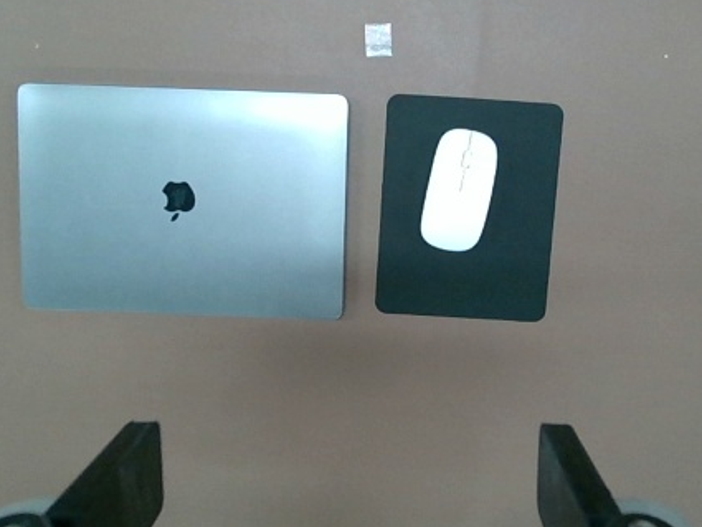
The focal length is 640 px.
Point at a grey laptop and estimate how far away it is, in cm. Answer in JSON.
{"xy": [172, 199], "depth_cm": 59.5}
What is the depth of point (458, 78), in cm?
59.1
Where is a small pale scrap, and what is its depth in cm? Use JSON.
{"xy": [377, 33], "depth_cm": 58.6}
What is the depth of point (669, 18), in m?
0.58
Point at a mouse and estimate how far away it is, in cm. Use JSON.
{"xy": [461, 180], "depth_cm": 60.1}
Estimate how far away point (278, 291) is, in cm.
60.6
